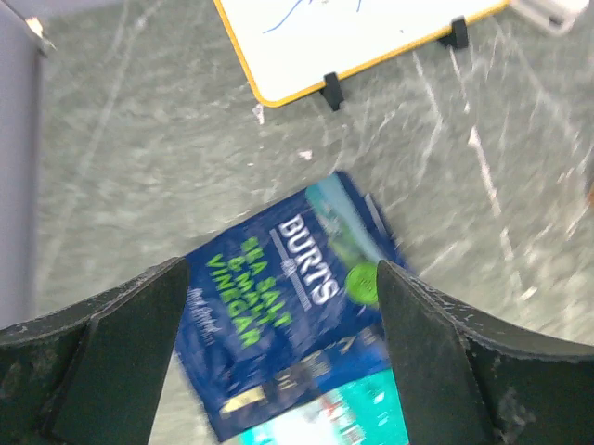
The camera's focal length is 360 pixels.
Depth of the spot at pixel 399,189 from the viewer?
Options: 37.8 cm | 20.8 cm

37.8 cm

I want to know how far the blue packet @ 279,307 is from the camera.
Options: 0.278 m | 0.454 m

0.278 m

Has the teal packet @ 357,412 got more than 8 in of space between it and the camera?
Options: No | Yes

Yes

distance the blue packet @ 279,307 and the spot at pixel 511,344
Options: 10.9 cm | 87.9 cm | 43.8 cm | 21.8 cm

21.8 cm

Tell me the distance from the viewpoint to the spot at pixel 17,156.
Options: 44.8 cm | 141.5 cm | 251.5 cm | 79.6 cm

44.8 cm

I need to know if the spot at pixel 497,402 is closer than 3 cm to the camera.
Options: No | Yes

No

